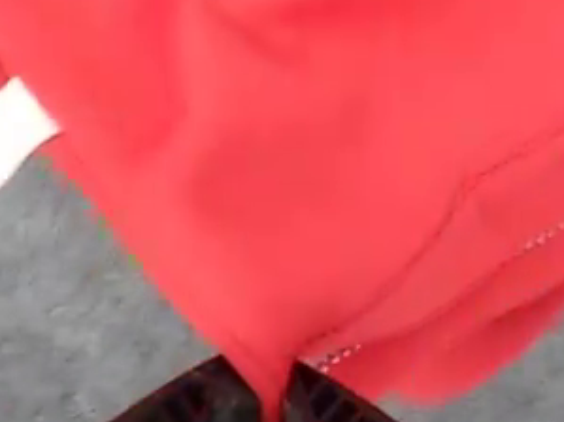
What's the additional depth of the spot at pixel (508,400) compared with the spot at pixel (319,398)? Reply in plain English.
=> I'd say 8.9 cm.
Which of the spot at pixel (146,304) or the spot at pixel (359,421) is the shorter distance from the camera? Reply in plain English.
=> the spot at pixel (359,421)
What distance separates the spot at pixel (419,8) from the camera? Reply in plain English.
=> Around 16.0 cm.
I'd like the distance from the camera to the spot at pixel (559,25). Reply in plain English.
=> Roughly 16.1 cm from the viewpoint.
